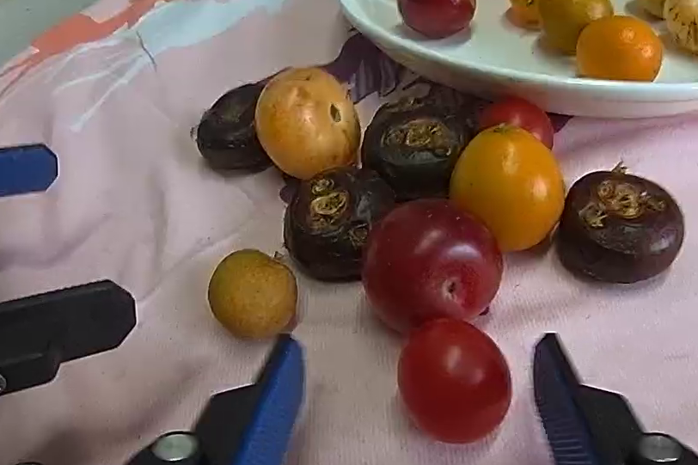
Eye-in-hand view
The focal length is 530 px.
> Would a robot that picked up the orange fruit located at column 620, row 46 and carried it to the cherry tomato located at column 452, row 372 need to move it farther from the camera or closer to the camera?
closer
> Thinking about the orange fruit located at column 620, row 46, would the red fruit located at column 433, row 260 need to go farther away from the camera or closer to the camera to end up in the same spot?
farther
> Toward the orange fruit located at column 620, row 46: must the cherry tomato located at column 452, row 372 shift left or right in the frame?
right
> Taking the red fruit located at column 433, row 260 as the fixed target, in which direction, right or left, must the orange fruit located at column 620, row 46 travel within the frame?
left
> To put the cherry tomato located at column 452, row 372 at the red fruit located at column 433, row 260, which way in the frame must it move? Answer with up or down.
up
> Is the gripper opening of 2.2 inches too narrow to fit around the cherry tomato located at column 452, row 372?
No.
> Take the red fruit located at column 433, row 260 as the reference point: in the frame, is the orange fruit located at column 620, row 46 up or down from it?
up
